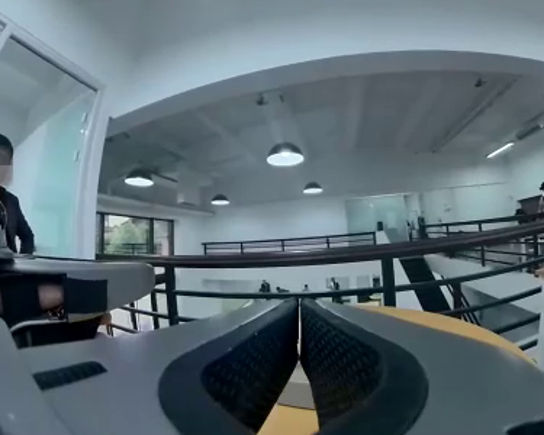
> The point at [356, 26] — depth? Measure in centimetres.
Roughly 108 centimetres
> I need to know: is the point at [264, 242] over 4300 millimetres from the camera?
Yes
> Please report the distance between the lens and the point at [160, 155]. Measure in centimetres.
Roughly 489 centimetres
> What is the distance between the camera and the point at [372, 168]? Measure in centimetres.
Roughly 559 centimetres
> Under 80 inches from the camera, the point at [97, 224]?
No
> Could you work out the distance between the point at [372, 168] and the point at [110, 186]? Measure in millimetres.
Roughly 6436 millimetres
